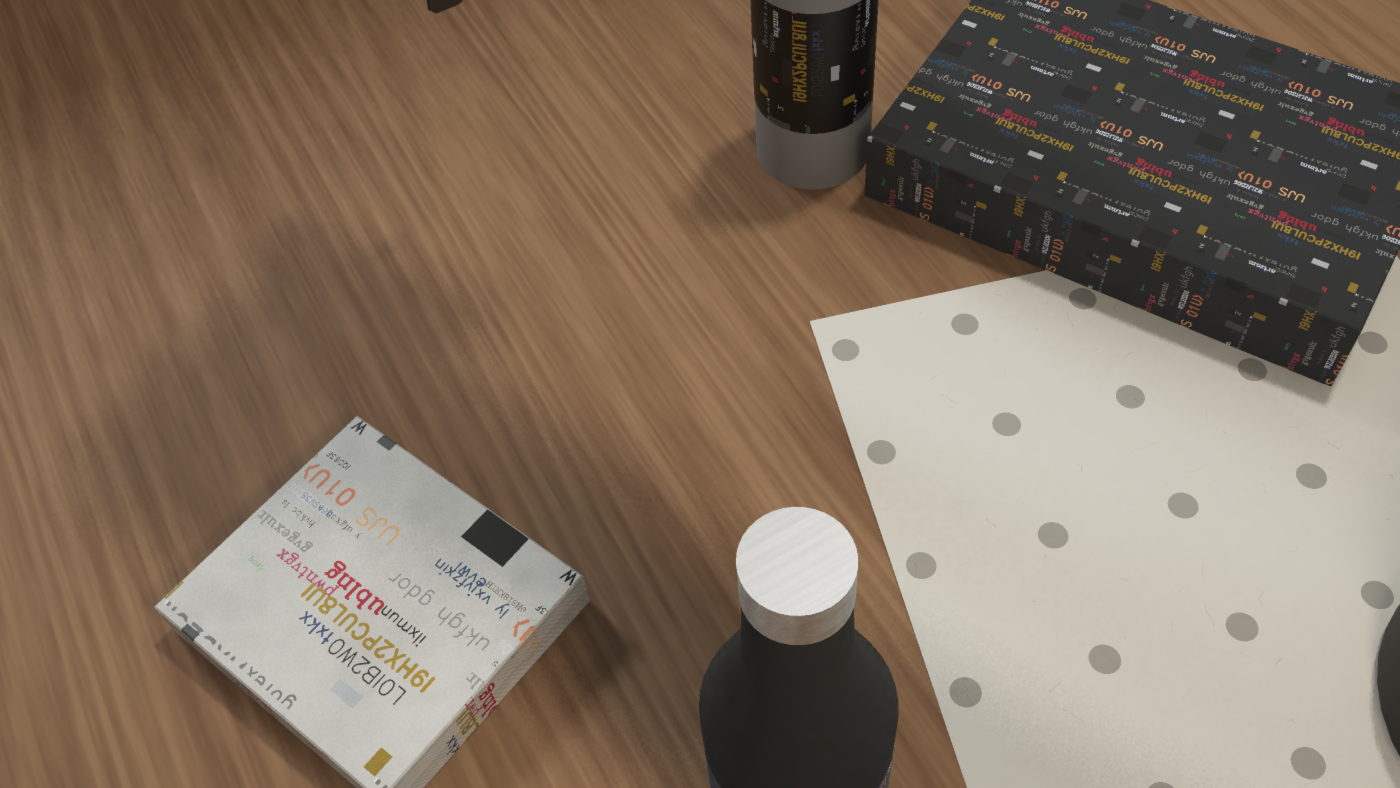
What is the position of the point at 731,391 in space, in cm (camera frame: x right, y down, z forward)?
(1.5, -0.1, 65.3)

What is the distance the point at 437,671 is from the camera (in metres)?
0.56

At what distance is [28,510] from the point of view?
2.100 feet

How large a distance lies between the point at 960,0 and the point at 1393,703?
17.61 inches

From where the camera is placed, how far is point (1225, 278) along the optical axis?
618 millimetres

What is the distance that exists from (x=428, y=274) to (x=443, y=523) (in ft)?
0.53

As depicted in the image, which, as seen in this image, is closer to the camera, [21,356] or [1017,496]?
[1017,496]

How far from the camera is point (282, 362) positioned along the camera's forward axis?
2.229 feet

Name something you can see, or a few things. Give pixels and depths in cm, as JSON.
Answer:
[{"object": "bottle", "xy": [798, 667], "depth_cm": 36.1}]

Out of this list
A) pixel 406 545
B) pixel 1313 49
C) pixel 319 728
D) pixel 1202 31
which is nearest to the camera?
pixel 319 728

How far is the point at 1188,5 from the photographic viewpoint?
2.566 feet

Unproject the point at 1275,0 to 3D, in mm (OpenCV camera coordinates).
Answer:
(321, -220, 780)

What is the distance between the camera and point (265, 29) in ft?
2.69

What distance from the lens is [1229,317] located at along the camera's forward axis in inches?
24.99

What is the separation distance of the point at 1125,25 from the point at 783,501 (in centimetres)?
31.1

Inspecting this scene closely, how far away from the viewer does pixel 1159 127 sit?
0.67 m

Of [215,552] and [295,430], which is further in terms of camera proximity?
[295,430]

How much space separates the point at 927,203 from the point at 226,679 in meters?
0.39
